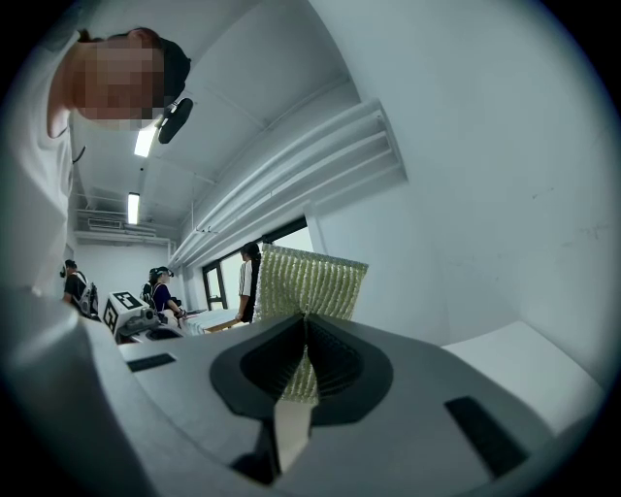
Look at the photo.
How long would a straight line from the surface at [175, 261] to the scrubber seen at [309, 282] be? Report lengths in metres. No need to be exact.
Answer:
My estimate is 4.39 m.
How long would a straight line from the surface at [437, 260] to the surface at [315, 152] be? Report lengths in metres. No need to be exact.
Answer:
My estimate is 1.31 m.
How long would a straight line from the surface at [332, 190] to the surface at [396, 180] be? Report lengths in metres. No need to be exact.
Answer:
My estimate is 0.60 m.
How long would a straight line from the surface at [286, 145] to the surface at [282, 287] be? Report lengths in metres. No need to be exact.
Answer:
My estimate is 1.92 m.
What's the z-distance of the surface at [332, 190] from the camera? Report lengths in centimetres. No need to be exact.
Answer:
The surface at [332, 190] sits about 139 cm away.
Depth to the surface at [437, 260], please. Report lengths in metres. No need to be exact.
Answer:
Roughly 0.92 m from the viewpoint.
